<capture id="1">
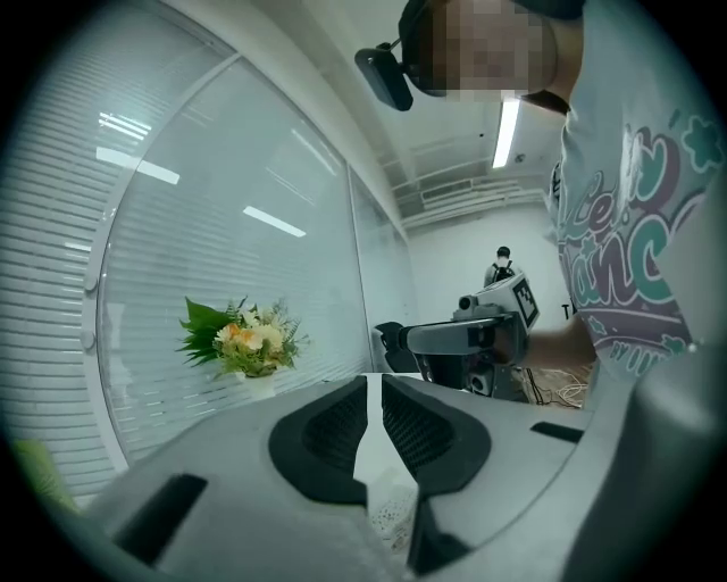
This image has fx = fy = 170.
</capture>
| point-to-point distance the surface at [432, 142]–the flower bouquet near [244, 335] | 3.05 meters. |
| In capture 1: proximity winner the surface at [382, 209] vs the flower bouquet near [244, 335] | The flower bouquet near [244, 335]. |
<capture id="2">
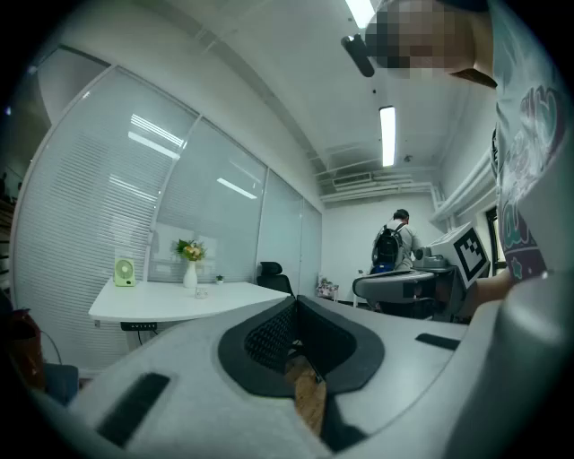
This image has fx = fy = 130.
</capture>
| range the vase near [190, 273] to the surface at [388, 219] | 3.64 meters. |
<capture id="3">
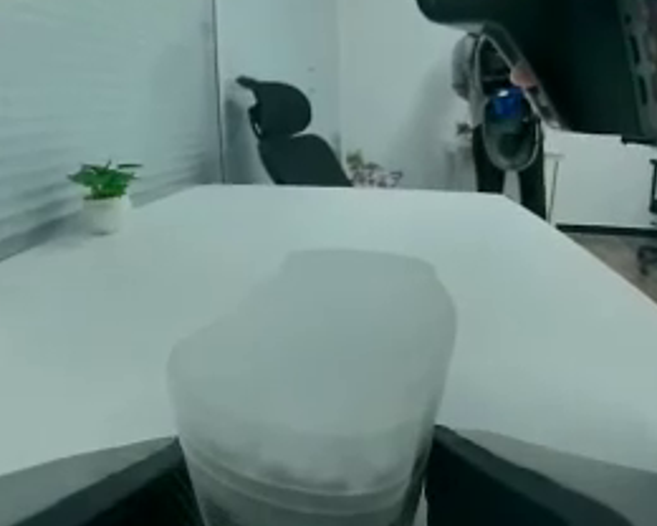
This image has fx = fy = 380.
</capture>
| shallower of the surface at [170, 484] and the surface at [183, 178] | The surface at [170, 484]. |
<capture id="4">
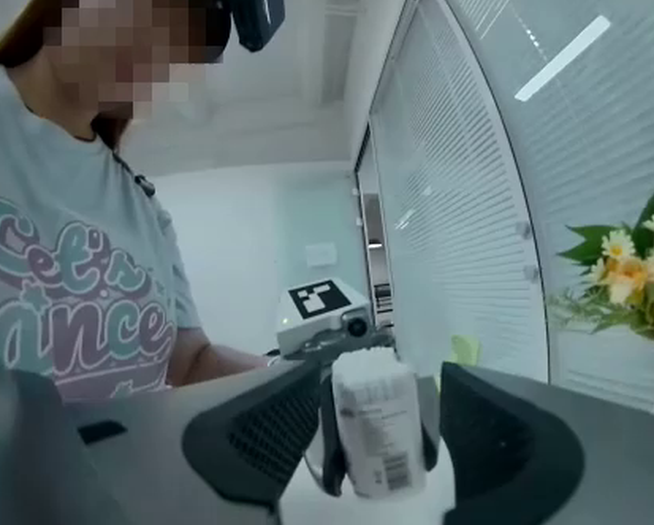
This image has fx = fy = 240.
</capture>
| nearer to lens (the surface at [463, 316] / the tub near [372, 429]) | The tub near [372, 429]. |
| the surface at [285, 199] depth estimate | 2.47 meters. |
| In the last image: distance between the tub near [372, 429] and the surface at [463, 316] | 0.74 meters. |
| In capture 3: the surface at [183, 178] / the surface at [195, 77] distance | 0.22 meters. |
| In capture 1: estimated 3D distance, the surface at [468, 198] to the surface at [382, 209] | 1.75 meters. |
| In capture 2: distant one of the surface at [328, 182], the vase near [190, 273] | The surface at [328, 182]. |
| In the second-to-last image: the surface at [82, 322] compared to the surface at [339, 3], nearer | The surface at [82, 322]. |
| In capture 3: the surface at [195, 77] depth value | 0.71 meters. |
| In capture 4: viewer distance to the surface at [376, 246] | 2.41 meters. |
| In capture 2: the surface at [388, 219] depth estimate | 2.79 meters. |
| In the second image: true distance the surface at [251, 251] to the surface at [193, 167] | 1.06 meters. |
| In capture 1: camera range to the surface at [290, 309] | 0.55 meters. |
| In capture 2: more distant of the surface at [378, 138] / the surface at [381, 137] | The surface at [378, 138]. |
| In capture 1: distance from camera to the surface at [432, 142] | 1.95 meters. |
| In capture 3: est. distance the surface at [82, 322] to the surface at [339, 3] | 3.12 meters. |
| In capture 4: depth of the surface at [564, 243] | 0.30 meters. |
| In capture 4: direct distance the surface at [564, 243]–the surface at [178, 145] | 3.38 meters. |
